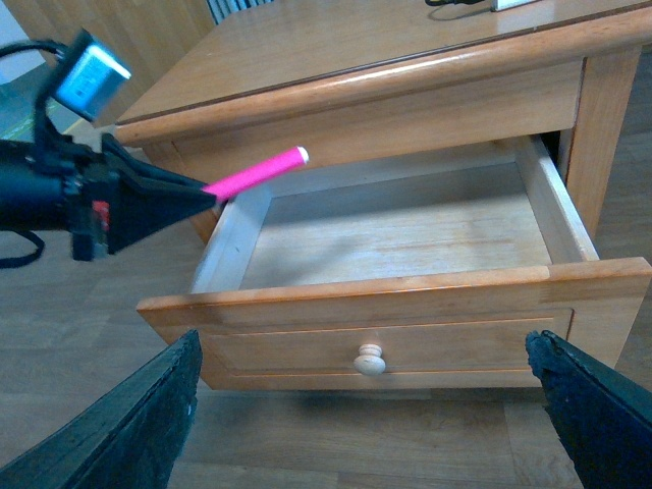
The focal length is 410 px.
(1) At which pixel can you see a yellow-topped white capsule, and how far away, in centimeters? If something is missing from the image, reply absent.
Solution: absent
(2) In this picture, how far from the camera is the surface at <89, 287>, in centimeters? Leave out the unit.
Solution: 111.3
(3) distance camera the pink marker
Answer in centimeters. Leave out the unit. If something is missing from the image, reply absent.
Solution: 31.3
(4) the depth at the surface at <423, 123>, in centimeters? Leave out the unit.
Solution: 36.3
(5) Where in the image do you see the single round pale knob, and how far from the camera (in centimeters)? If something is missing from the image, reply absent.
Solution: <369, 359>, 32.2 cm
